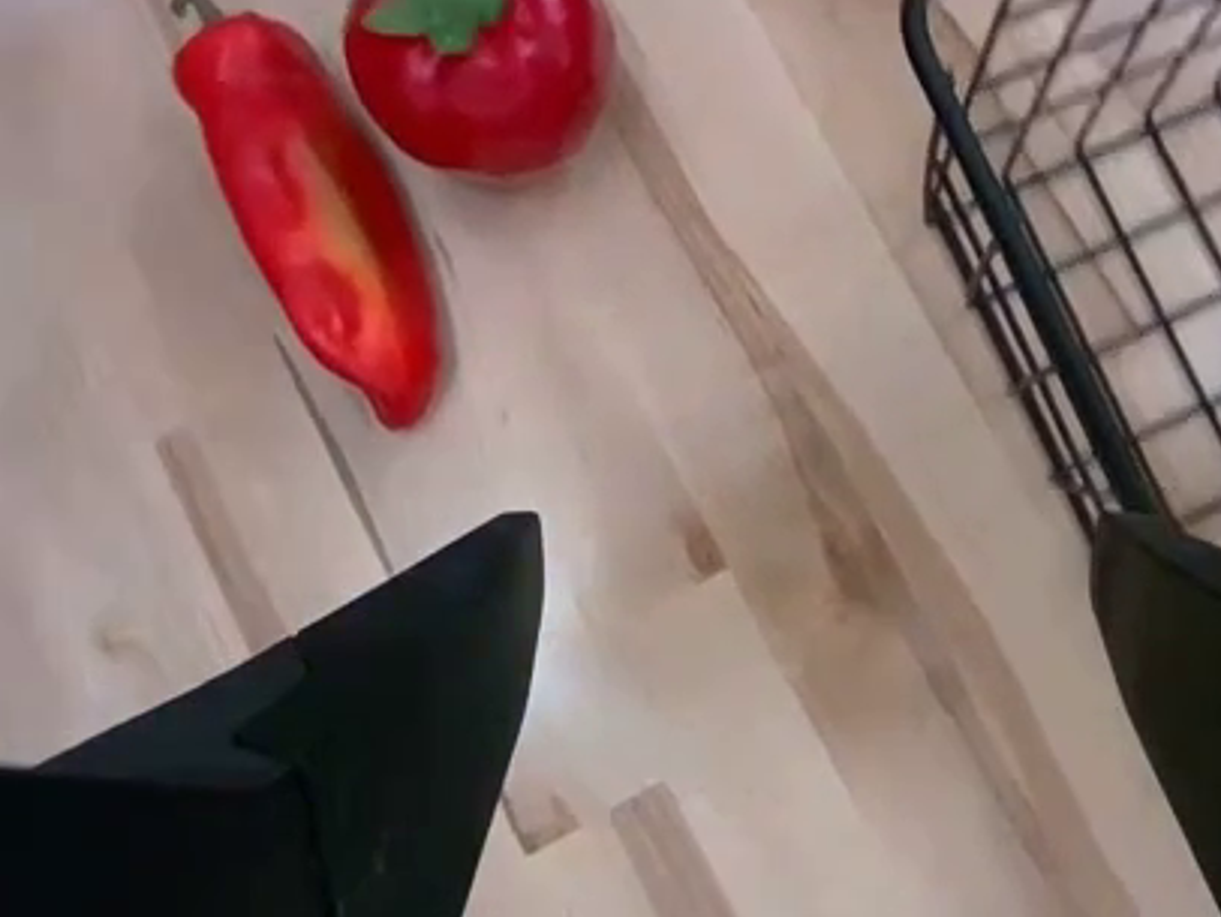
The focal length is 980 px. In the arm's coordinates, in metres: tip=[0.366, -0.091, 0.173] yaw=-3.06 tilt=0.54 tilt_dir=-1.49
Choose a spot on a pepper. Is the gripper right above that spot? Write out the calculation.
Pepper: pixel (317, 205)
Going straight down, the gripper lands at: (785, 572)
Gap right in the image ≈ -0.128 m
Gap up in the image ≈ 0.096 m
Image right, in the arm's axes = (cos(yaw), sin(yaw)) = (cos(-3.06), sin(-3.06)) = (-0.997, -0.082)
Image up, in the arm's axes = (-sin(yaw), cos(yaw)) = (0.082, -0.997)
Move = gap right · image right + gap up · image up = -0.128 · (-0.997, -0.082) + 0.096 · (0.082, -0.997) = (0.135, -0.085) m
New position = tip + move = (0.366, -0.091) + (0.135, -0.085) = (0.501, -0.176) m
Length of the move = √(0.135² + (-0.085)²) = 0.160 m
Lined up (within 0.02 m)? 0.160 ≥ 0.02, so no
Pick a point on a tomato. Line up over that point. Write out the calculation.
Tomato: pixel (476, 34)
Going straight down, the gripper lands at: (785, 572)
Gap right in the image ≈ -0.078 m
Gap up in the image ≈ 0.129 m
Image right, in the arm's axes = (cos(yaw), sin(yaw)) = (cos(-3.06), sin(-3.06)) = (-0.997, -0.082)
Image up, in the arm's axes = (-sin(yaw), cos(yaw)) = (0.082, -0.997)
Move = gap right · image right + gap up · image up = -0.078 · (-0.997, -0.082) + 0.129 · (0.082, -0.997) = (0.088, -0.122) m
New position = tip + move = (0.366, -0.091) + (0.088, -0.122) = (0.454, -0.213) m
Length of the move = √(0.088² + (-0.122)²) = 0.150 m
Lined up to begin with (within 0.02 m)? 0.150 ≥ 0.02, so no
